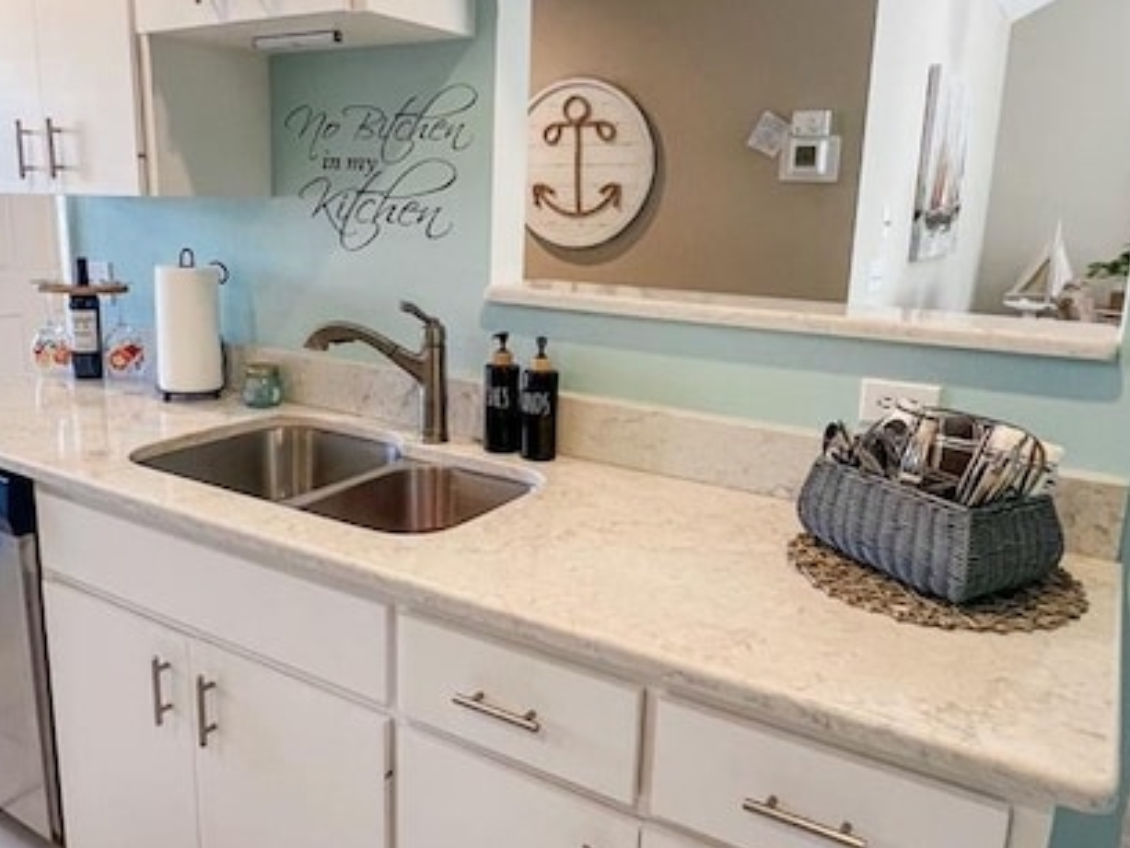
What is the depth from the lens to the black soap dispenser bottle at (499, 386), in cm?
182.7
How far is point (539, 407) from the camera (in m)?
1.80
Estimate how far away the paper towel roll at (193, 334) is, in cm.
218.2
